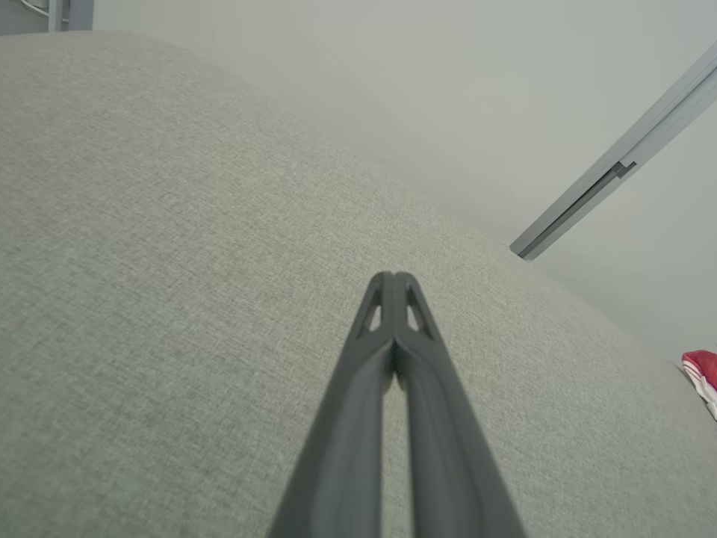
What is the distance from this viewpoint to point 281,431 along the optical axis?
17.4 centimetres

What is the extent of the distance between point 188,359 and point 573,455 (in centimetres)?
24.8

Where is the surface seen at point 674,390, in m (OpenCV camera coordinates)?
(0.367, 0.143, 0.384)

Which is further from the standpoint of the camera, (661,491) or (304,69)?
(304,69)

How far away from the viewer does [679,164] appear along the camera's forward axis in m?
0.56

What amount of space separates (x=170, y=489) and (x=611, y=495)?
26.4 centimetres

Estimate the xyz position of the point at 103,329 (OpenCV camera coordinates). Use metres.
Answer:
(-0.111, 0.026, 0.172)

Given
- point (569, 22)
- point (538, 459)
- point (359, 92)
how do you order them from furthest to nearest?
point (359, 92) > point (569, 22) > point (538, 459)

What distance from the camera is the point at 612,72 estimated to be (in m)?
0.52

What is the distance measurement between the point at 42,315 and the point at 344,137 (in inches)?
24.68

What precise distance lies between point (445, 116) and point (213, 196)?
50.8cm

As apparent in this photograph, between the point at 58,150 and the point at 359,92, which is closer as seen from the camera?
the point at 58,150

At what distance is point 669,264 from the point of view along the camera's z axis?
65.7 centimetres

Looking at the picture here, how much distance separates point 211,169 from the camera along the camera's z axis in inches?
10.74

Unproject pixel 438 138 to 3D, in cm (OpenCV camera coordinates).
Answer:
(14.7, -24.3, 65.9)

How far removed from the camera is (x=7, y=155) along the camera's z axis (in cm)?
21.0

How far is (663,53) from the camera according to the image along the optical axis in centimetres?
48.0

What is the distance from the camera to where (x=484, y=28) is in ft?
1.78

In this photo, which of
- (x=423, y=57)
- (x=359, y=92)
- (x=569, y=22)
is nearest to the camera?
(x=569, y=22)

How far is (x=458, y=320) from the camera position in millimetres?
277

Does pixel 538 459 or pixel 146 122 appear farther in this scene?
pixel 146 122

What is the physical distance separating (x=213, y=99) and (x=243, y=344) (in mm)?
260

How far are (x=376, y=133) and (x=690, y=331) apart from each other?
80.5 centimetres
